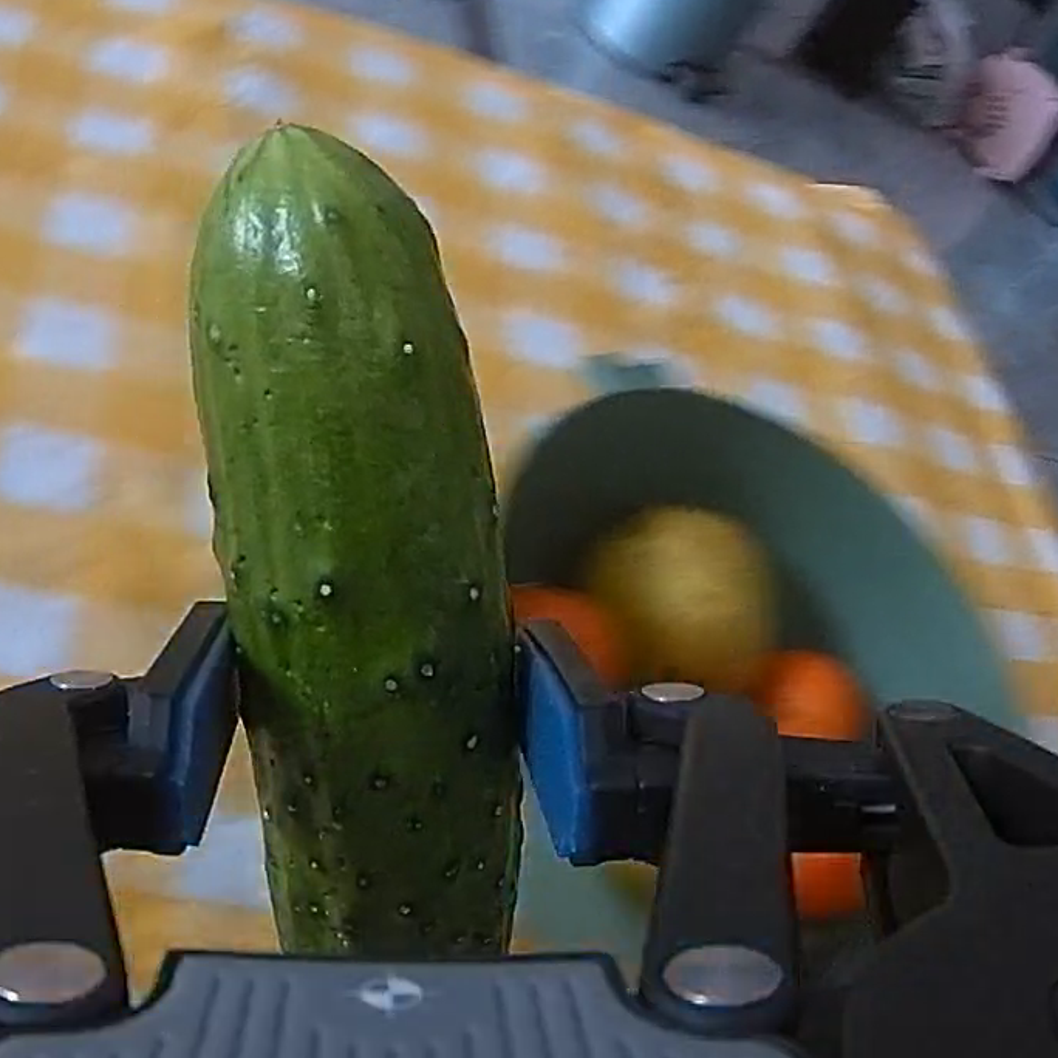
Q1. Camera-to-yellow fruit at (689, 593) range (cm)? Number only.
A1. 33.5

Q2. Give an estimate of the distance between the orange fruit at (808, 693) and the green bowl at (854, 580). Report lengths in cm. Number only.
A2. 4.7

